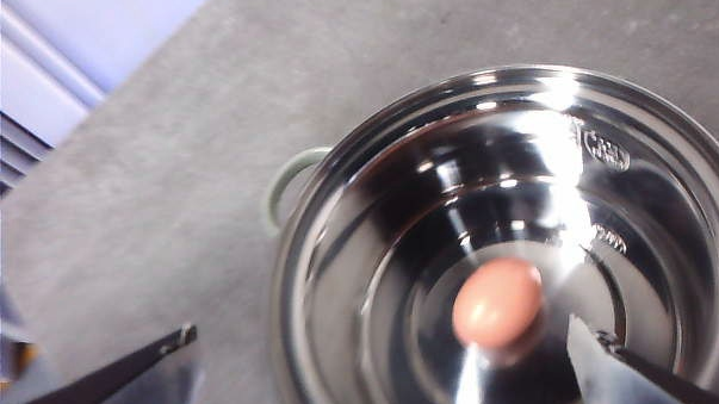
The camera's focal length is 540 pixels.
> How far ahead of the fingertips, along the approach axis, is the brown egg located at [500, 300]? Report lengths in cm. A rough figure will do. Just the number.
15
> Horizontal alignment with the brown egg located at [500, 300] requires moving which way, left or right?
right
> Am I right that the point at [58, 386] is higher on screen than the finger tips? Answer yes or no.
No.
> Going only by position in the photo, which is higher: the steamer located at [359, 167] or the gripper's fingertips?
The steamer located at [359, 167].
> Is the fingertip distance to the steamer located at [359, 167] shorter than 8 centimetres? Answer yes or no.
No.
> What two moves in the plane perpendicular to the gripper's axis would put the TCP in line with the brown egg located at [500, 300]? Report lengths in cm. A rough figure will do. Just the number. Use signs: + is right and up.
6, -7
